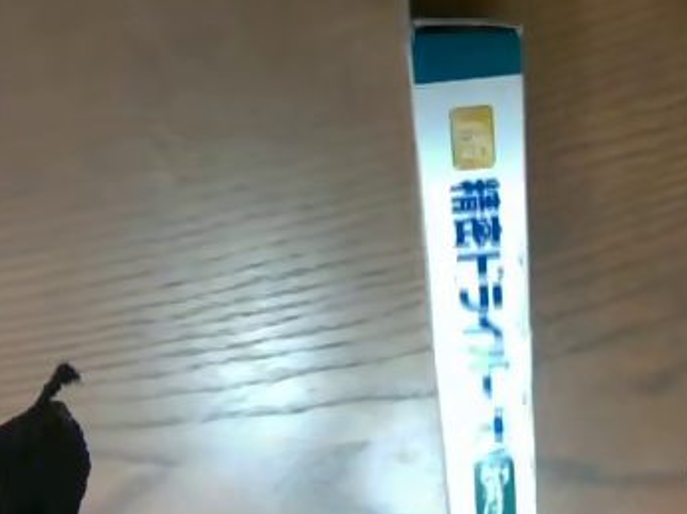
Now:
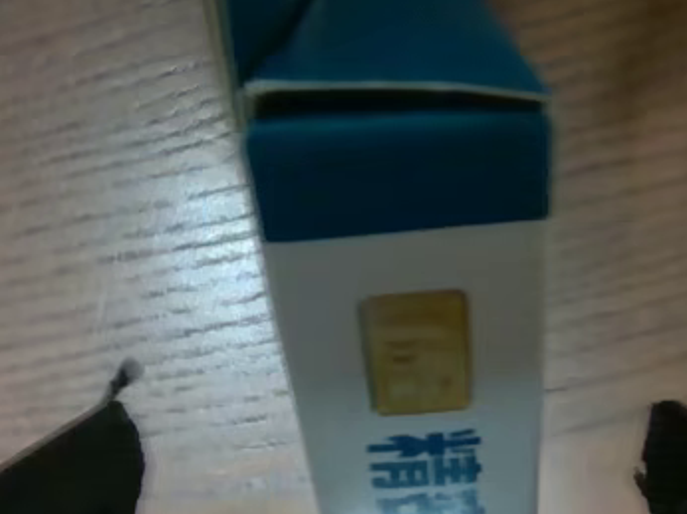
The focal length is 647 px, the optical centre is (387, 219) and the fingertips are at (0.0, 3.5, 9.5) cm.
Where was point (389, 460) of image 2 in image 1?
[459, 196]
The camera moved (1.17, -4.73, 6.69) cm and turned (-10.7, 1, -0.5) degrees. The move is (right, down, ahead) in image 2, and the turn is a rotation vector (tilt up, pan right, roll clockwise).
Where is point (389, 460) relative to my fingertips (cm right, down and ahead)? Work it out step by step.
Same point in image 1: (459, 196)
Lens distortion: small
Without the rotation = (459, 196) rotated by (10.7, -1, 0.5) degrees = (450, 74)
Disparity in y = 74 - 460 = -386 px
Pixels from centre = 74 - 219 = -145 px
Depth = (focal length * move down - pixels from centre * move ahead) / disparity = (647 * (-4.73) - (-145) * 6.69) / (-386) = (-3060.31 - (-970.05)) / (-386) = -2090.26 / (-386) = 5.4 cm
Right of the camera = (x - centre x) * depth / focal length = (389 - 387) * 5.4 / 647 = 0.0 cm
Down from the camera = (y - centre y) * depth / focal length = (460 - 219) * 5.4 / 647 = 2.0 cm
From the fingertips = (right, down, depth) - fingertips = (0.0, 2.0, 5.4) - (0.0, 3.5, 9.5) = (0.0, -1.5, -4.1) cm
Would the fingertips close on that exact spot? no
